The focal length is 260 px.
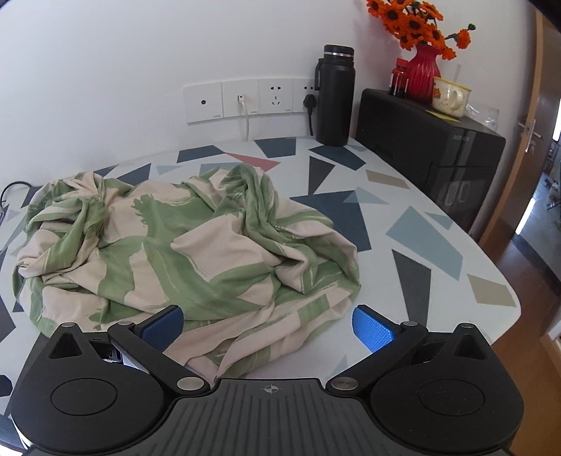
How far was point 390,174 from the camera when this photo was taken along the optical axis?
0.490 meters

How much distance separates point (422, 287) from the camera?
274 mm

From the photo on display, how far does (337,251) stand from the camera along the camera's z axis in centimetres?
27.0

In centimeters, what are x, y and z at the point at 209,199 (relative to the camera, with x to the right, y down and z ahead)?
(-7.5, -6.0, 33.7)

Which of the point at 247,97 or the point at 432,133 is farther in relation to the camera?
the point at 247,97

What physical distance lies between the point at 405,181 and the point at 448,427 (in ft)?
1.718

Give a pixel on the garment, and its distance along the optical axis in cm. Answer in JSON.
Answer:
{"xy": [182, 253], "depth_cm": 26.3}

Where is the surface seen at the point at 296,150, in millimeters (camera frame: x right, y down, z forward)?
(67, -213, 560)

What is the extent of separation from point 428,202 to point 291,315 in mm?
361

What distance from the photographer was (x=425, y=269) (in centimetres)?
29.4

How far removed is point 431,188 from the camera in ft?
1.458

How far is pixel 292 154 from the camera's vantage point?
0.540m

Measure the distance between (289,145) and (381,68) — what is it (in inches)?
14.29

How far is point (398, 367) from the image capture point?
64 millimetres

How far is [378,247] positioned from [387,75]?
565mm

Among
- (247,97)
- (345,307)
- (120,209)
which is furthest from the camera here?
(247,97)

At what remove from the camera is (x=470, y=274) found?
0.285 meters

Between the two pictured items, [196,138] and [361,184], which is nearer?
[361,184]
